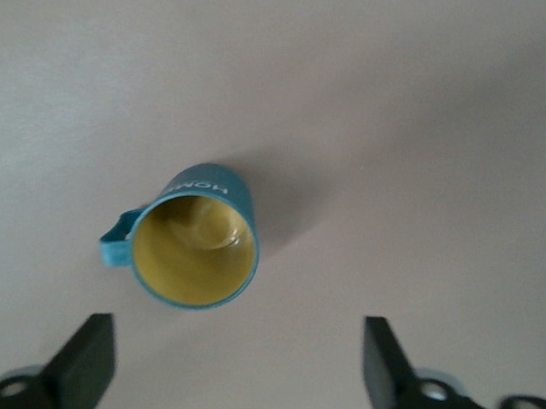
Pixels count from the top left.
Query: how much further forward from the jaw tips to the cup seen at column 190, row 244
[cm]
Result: 21.4 centimeters
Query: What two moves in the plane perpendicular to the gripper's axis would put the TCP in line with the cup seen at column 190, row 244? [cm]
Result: 5.6 centimeters left; 3.3 centimeters down
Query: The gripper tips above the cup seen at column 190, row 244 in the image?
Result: no
